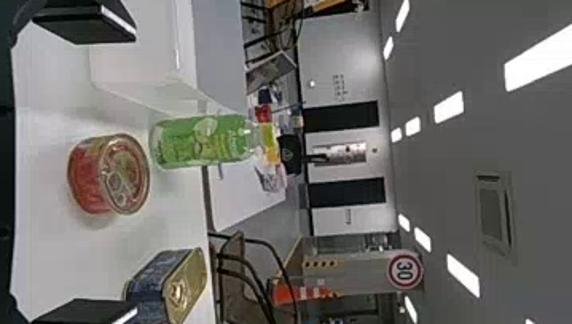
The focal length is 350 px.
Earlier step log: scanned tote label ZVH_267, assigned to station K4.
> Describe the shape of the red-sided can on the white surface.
It is a short, round cylinder.
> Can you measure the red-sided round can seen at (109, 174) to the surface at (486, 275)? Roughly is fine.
Around 14 feet.
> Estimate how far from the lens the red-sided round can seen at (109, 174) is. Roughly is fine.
Around 1 foot.
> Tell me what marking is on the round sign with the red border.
The sign is marked with the number 30.
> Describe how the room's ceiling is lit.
Bright white rectangular light panels on the ceiling light the room.
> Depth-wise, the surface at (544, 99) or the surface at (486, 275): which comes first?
The surface at (544, 99).
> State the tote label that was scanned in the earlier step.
The scanned tote label was ZVH_267.
